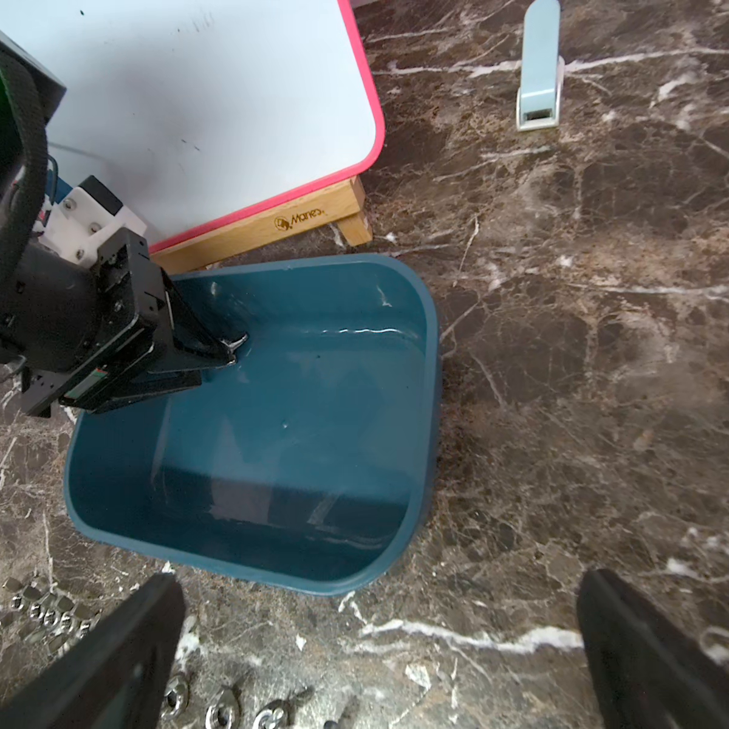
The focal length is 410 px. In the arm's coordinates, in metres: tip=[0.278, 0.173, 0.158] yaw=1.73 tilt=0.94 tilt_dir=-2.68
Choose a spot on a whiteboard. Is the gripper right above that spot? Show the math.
Whiteboard: pixel (221, 112)
Where the gripper would land: (475, 578)
Gap right in the image: about -0.119 m
Gap up in the image: about 0.249 m
Image right, in the arm's axes = (cos(yaw), sin(yaw)) = (cos(1.73), sin(1.73)) = (-0.159, 0.987)
Image up, in the arm's axes = (-sin(yaw), cos(yaw)) = (-0.987, -0.159)
Move = gap right * image right + gap up * image up = -0.119 * (-0.159, 0.987) + 0.249 * (-0.987, -0.159) = (-0.227, -0.157) m
Goal = tip + move = (0.278, 0.173) + (-0.227, -0.157) = (0.051, 0.016) m
Length of the move = sqrt((-0.227)^2 + (-0.157)^2) = 0.276 m
Lined up (within 0.02 m)? 0.276 >= 0.02, so no
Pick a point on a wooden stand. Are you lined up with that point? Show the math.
Wooden stand: pixel (335, 203)
Where the gripper would land: (475, 578)
Gap right in the image: about -0.063 m
Gap up in the image: about 0.209 m
Image right, in the arm's axes = (cos(yaw), sin(yaw)) = (cos(1.73), sin(1.73)) = (-0.159, 0.987)
Image up, in the arm's axes = (-sin(yaw), cos(yaw)) = (-0.987, -0.159)
Move = gap right * image right + gap up * image up = -0.063 * (-0.159, 0.987) + 0.209 * (-0.987, -0.159) = (-0.196, -0.095) m
Goal = tip + move = (0.278, 0.173) + (-0.196, -0.095) = (0.082, 0.078) m
Length of the move = sqrt((-0.196)^2 + (-0.095)^2) = 0.218 m
Lined up (within 0.02 m)? 0.218 >= 0.02, so no
